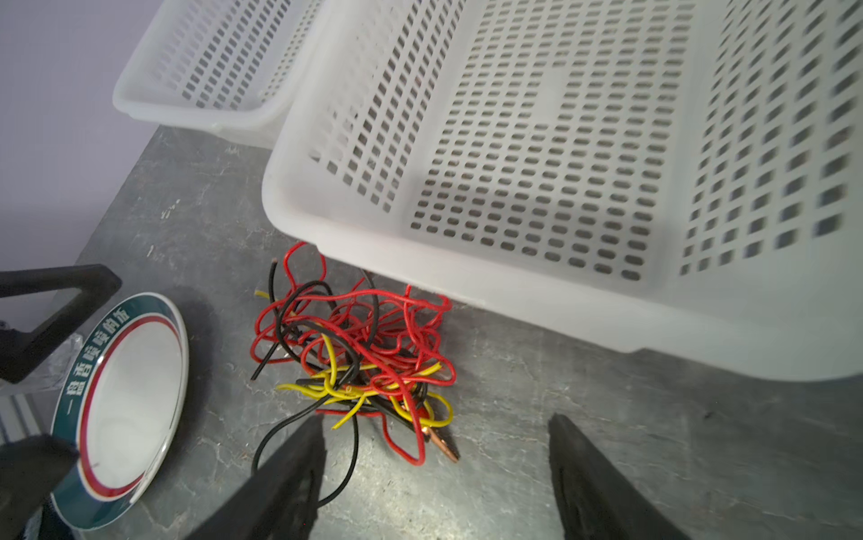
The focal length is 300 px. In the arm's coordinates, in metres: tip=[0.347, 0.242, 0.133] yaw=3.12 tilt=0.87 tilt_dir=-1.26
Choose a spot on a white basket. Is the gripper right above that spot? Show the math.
White basket: pixel (591, 165)
Spot straight below the gripper: (497, 401)
Error right in the picture ≈ 0.078 m
Error up in the picture ≈ 0.147 m
Picture right, in the arm's axes = (cos(yaw), sin(yaw)) = (cos(3.12), sin(3.12)) = (-1.000, 0.022)
Picture up, in the arm's axes = (-sin(yaw), cos(yaw)) = (-0.022, -1.000)
Move = error right * picture right + error up * picture up = 0.078 * (-1.000, 0.022) + 0.147 * (-0.022, -1.000) = (-0.081, -0.145) m
New position = tip + move = (0.347, 0.242) + (-0.081, -0.145) = (0.266, 0.097) m
Distance to move = sqrt((-0.081)^2 + (-0.145)^2) = 0.166 m
Lined up (within 0.02 m)? 0.166 >= 0.02, so no
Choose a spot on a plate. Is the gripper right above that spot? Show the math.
Plate: pixel (124, 389)
Spot straight below the gripper: (497, 401)
Error right in the picture ≈ -0.399 m
Error up in the picture ≈ 0.003 m
Picture right, in the arm's axes = (cos(yaw), sin(yaw)) = (cos(3.12), sin(3.12)) = (-1.000, 0.022)
Picture up, in the arm's axes = (-sin(yaw), cos(yaw)) = (-0.022, -1.000)
Move = error right * picture right + error up * picture up = -0.399 * (-1.000, 0.022) + 0.003 * (-0.022, -1.000) = (0.399, -0.012) m
New position = tip + move = (0.347, 0.242) + (0.399, -0.012) = (0.746, 0.230) m
Distance to move = sqrt(0.399^2 + (-0.012)^2) = 0.399 m
Lined up (within 0.02 m)? 0.399 >= 0.02, so no
